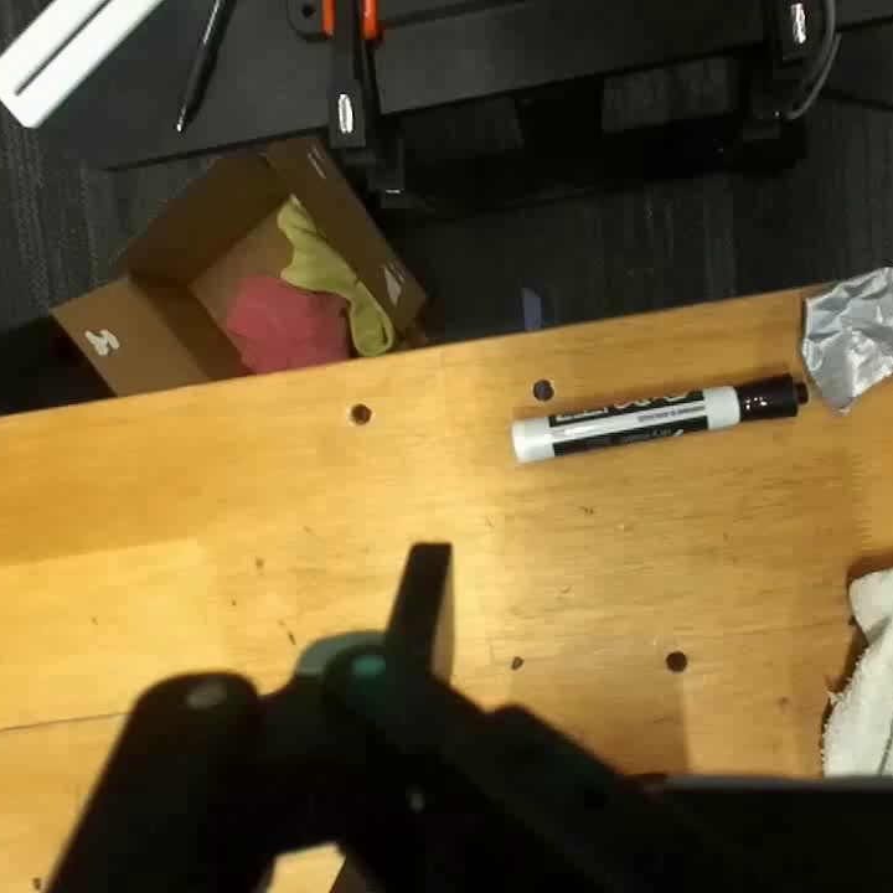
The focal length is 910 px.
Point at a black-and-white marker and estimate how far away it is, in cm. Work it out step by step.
Location: (649, 421)
Edges: (513, 443), (807, 393)
Size in the image = √((807 - 513)² + (443 - 393)²) = 298 px
Actual size ≈ 12.0 cm
Depth = focal length × actual size / size in the image = 910 × 12.0 / 298 = 36.6 cm
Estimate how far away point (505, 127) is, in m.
1.191
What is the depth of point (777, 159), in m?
1.171
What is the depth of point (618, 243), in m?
1.201
